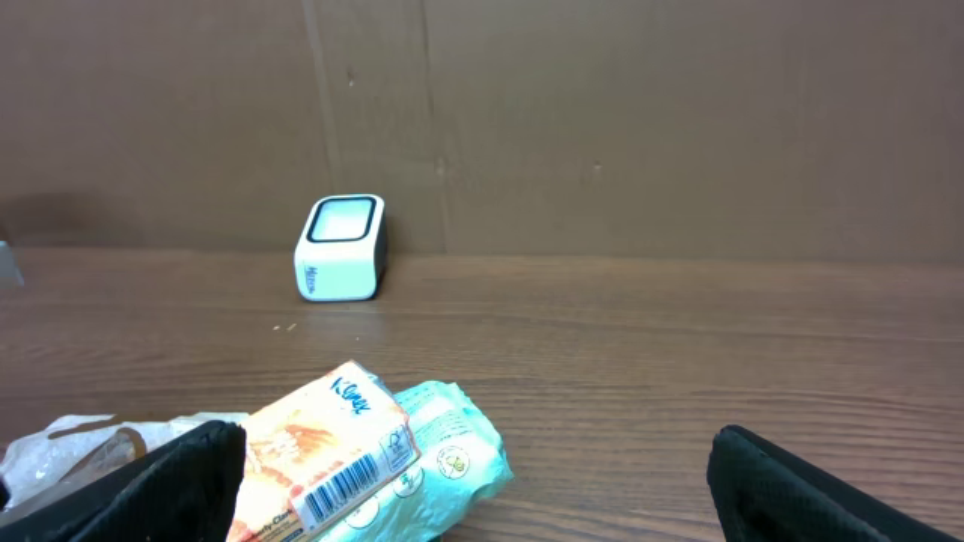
Operator: Of two statements, 'the orange Kleenex tissue pack at <333, 446> is left of the centre' and 'the orange Kleenex tissue pack at <333, 446> is right of the centre', which is false, the second or the first?
Robot: the second
Operator: Which vertical line of a 3x3 composition grid lies farther from the orange Kleenex tissue pack at <333, 446>: left or right?
Robot: right
